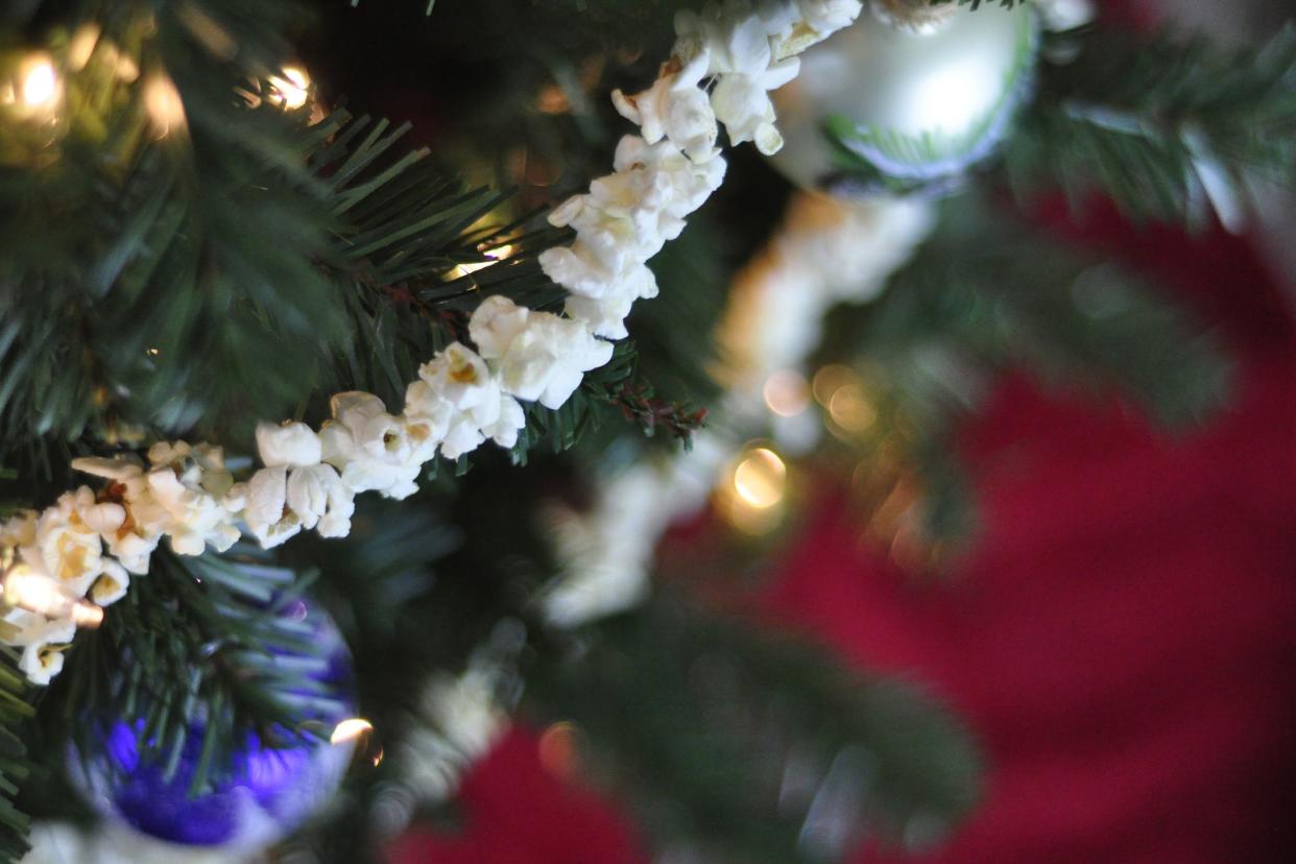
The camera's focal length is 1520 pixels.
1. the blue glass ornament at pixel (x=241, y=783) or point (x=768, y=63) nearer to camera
The closer one is point (x=768, y=63).
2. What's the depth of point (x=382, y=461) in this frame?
Point (x=382, y=461) sits about 11.1 inches away.
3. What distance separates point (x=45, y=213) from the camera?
10.3 inches from the camera.
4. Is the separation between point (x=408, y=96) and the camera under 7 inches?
nope
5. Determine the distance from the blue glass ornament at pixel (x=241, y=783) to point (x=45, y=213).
roughly 5.9 inches
